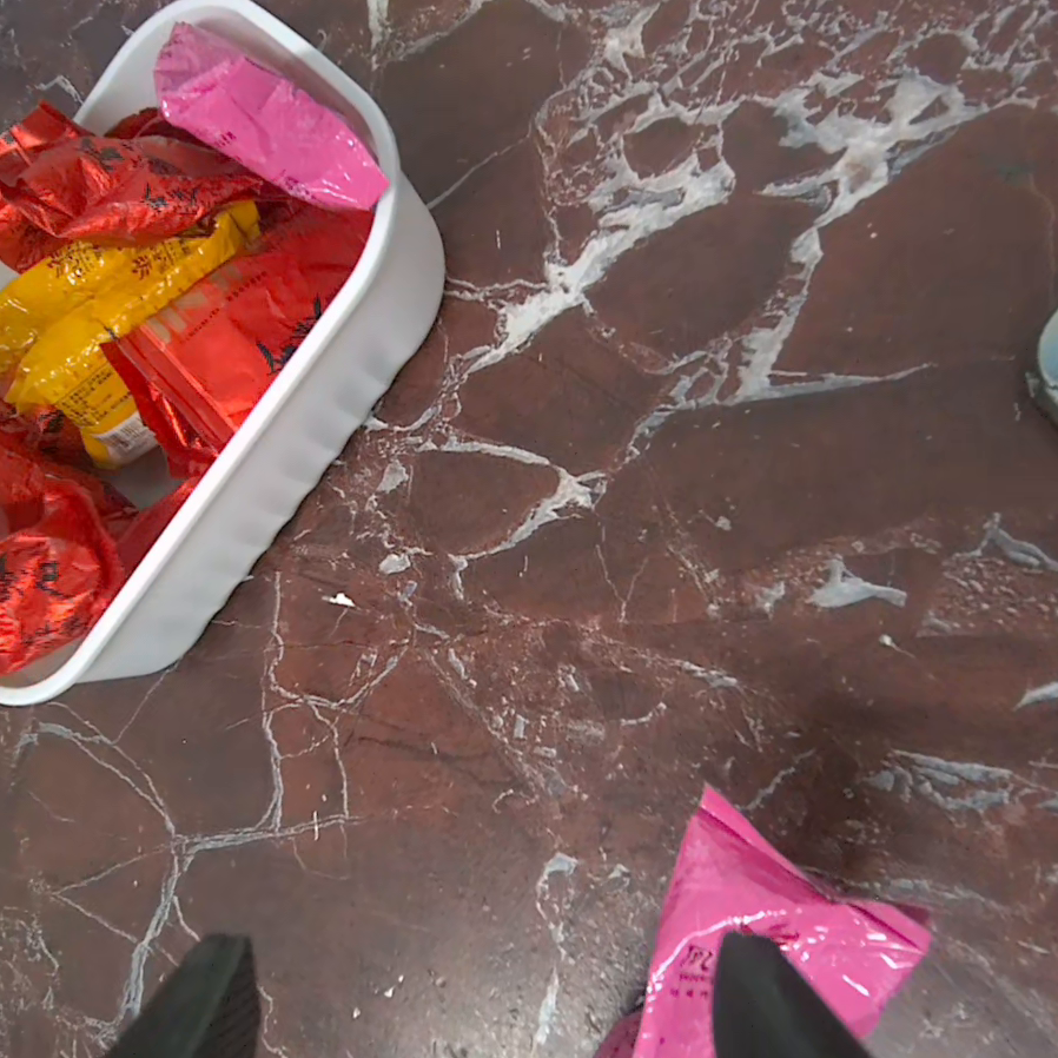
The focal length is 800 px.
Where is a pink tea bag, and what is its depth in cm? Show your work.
Position in the image: (226, 98)
Edge pixels: (246, 166), (294, 85)
Size in the image = √((294 - 246)² + (166 - 85)²) = 94 px
True size ≈ 2.8 cm
Distance from the camera = focal length · true size / size in the image = 800 · 2.8 / 94 = 23.8 cm
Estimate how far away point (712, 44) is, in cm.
28.4
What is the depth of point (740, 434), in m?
0.258
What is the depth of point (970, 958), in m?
0.212
